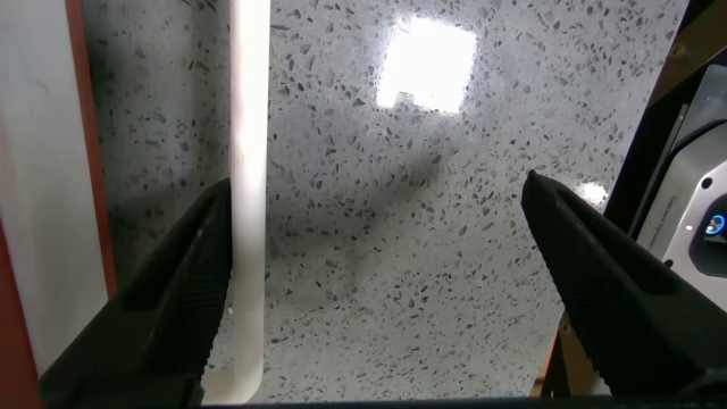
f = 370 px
Q: How much distance separates the camera from the handle at column 247, row 170?
A: 39.2 cm
B: 9.7 cm
C: 19.5 cm
D: 78.6 cm
A: B
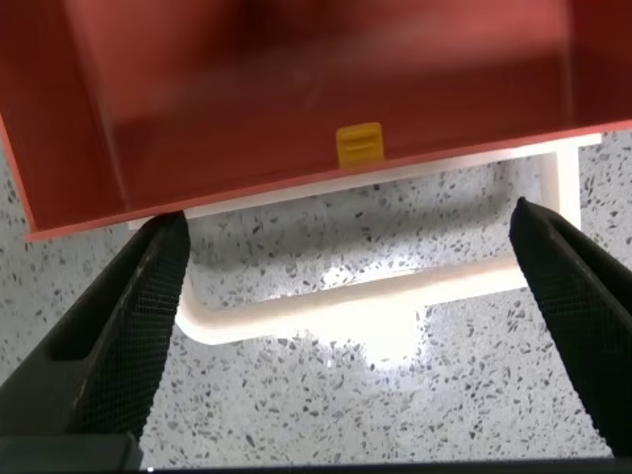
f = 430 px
Q: How much distance separates the camera from the spot at column 26, row 294?
A: 19.0 cm
B: 11.6 cm
A: A
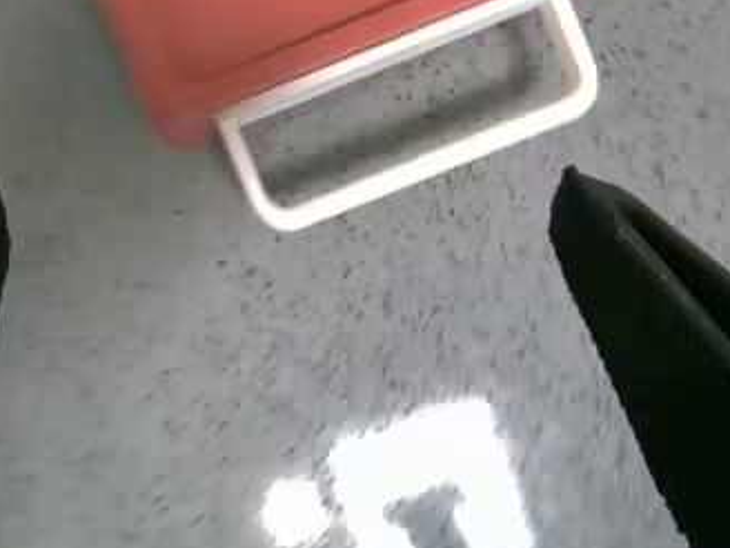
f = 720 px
Q: How much distance separates the camera from the spot at column 346, row 76?
A: 28.1 cm
B: 51.7 cm
A: A
